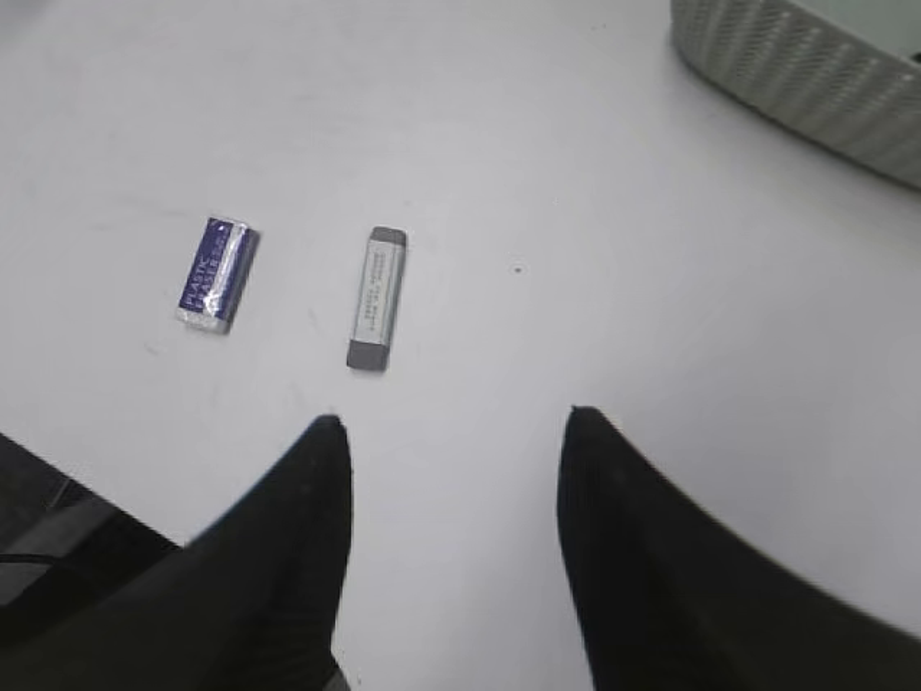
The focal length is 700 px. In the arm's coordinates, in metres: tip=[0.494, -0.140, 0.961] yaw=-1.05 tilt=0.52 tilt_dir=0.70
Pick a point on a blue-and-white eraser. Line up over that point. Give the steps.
Blue-and-white eraser: pixel (209, 301)
Spot straight below the gripper: (491, 412)
Error right in the picture ≈ -0.119 m
Error up in the picture ≈ 0.048 m
Picture right, in the arm's axes = (cos(yaw), sin(yaw)) = (cos(-1.05), sin(-1.05)) = (0.498, -0.867)
Picture up, in the arm's axes = (-sin(yaw), cos(yaw)) = (0.867, 0.498)
Move = error right × picture right + error up × picture up = -0.119 × (0.498, -0.867) + 0.048 × (0.867, 0.498) = (-0.018, 0.127) m
Goal = tip + move = (0.494, -0.140) + (-0.018, 0.127) = (0.476, -0.013) m
Length of the move = √((-0.018)² + 0.127²) = 0.128 m
Lined up to begin with (within 0.02 m)? 0.128 ≥ 0.02, so no
